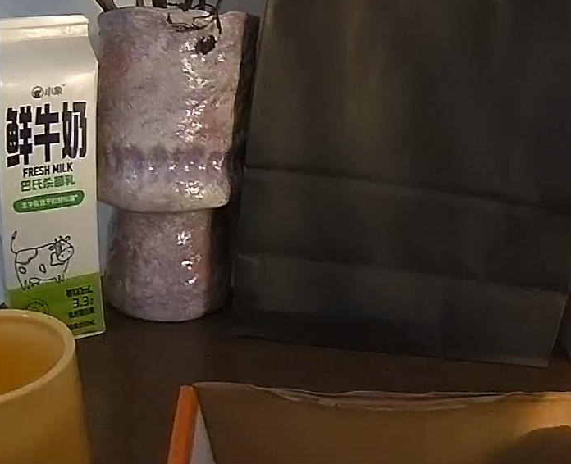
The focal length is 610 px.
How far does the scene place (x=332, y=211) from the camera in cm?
44.8

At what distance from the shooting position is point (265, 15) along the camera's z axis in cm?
41.9

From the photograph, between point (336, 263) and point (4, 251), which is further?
point (336, 263)

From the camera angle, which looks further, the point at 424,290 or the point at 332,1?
the point at 424,290

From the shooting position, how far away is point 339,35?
1.378 ft

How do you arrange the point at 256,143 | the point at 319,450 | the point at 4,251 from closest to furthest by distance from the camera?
the point at 319,450 < the point at 4,251 < the point at 256,143

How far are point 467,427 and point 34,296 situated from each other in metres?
0.310

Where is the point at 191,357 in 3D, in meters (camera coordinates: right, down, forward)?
(-0.069, 0.088, 0.431)

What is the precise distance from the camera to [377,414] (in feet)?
0.872

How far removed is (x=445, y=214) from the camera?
1.431 feet

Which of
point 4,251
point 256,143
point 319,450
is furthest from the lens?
point 256,143

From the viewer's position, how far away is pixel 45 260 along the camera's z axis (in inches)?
16.37

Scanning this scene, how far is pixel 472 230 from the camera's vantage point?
43.5 centimetres

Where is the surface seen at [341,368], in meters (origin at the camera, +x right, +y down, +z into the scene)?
(0.040, 0.099, 0.436)

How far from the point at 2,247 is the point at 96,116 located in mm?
115

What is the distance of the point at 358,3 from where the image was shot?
414 millimetres

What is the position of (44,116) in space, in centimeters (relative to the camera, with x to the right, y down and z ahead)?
(-16.5, -8.2, 39.0)

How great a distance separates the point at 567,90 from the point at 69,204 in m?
0.358

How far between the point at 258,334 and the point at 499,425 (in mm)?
235

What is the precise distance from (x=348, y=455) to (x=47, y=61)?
31.8cm

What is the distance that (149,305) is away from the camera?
0.480 metres

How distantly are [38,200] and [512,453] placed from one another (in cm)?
34.0

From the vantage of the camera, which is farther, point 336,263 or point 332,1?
point 336,263
